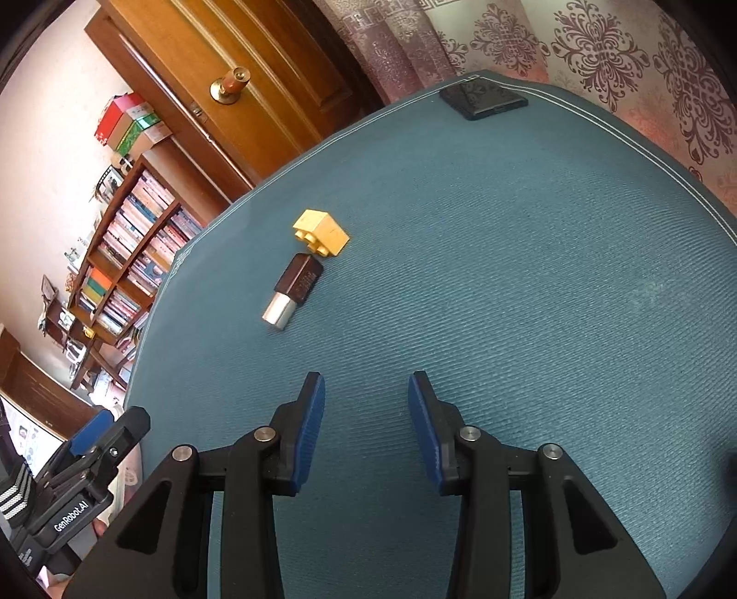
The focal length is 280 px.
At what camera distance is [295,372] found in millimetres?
175

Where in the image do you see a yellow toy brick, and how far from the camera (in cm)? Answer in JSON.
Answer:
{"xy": [321, 231], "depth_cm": 20.3}

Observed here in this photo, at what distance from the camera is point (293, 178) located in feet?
1.33

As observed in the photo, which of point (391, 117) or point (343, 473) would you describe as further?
point (391, 117)

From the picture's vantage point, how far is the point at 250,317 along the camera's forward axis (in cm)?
24.1

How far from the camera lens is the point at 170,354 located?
0.31 metres

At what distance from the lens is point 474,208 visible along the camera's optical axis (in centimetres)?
17.2

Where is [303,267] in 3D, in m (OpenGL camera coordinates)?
(-0.043, 0.029, -0.204)

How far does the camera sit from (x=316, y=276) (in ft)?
0.70

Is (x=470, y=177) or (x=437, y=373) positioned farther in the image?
(x=470, y=177)

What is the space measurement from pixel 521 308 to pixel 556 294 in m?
0.02

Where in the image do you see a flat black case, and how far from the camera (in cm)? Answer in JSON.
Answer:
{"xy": [484, 99], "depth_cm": 24.6}

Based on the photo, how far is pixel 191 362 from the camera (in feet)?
0.85

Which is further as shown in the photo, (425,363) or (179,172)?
(179,172)

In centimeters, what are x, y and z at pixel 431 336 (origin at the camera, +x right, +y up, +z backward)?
(3.5, -1.5, -14.0)

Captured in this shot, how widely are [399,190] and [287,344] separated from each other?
157 mm

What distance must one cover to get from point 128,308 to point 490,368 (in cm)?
205.1

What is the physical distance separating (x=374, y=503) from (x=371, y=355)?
0.08m

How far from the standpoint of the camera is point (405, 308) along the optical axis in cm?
15.8
